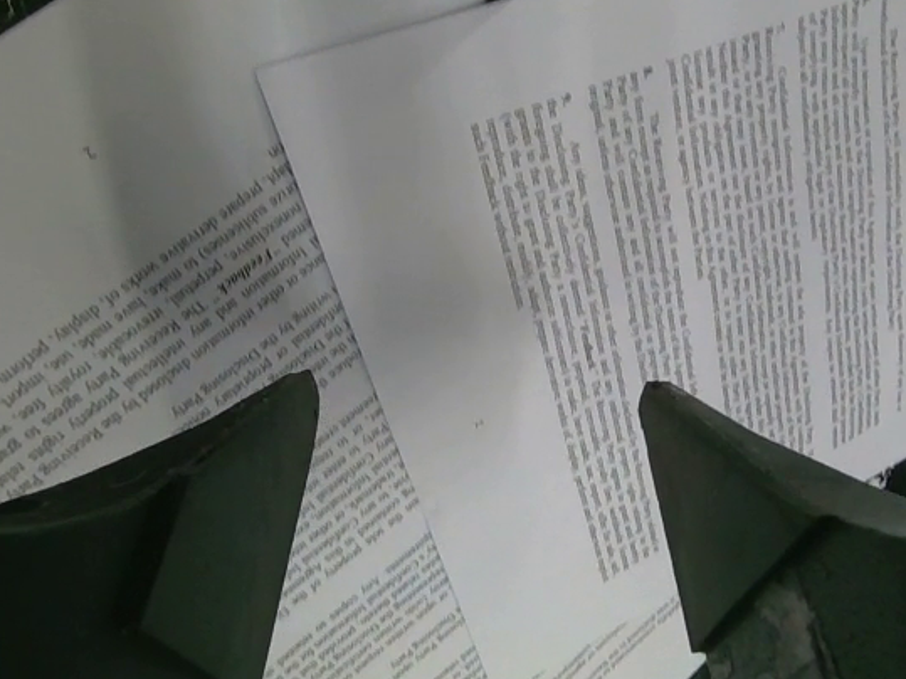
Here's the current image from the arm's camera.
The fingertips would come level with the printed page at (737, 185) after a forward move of 7.8 cm.
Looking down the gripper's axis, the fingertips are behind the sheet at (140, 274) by 1.8 cm.
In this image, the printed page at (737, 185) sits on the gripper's right.
